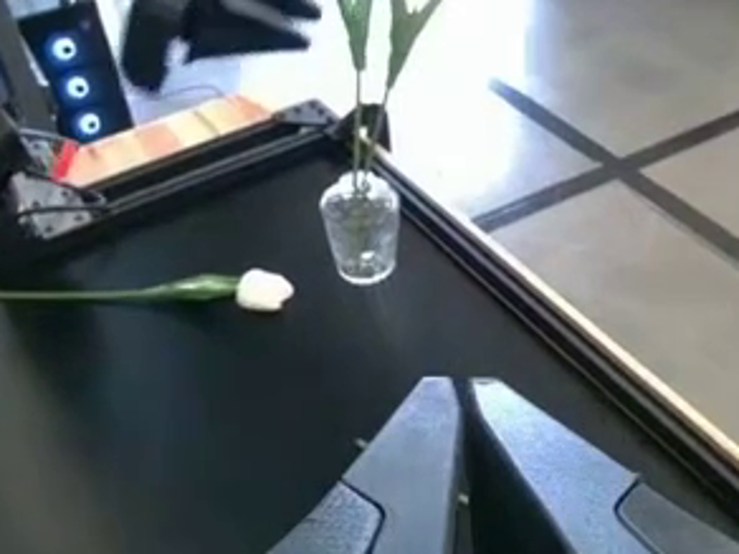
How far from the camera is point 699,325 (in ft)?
5.925

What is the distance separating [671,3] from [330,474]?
2.852 meters

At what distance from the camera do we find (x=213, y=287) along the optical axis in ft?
2.442

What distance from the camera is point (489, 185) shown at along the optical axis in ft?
7.368

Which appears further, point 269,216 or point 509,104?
point 509,104

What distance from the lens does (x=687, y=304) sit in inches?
73.03

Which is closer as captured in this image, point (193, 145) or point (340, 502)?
point (340, 502)

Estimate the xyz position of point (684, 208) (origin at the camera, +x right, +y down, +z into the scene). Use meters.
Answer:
(0.819, -0.177, 2.108)

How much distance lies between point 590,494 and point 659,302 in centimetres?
191.2

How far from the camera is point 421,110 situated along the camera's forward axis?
2.564 metres

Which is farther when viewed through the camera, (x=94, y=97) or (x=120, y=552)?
(x=94, y=97)

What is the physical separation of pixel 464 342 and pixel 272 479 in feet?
0.654

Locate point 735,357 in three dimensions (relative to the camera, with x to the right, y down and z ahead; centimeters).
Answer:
(78.3, 17.3, 172.9)

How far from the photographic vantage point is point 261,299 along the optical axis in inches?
28.82

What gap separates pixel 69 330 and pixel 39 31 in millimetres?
1628

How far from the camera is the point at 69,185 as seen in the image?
0.855m

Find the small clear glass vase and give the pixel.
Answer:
(360, 233)

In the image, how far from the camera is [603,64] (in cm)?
268.0
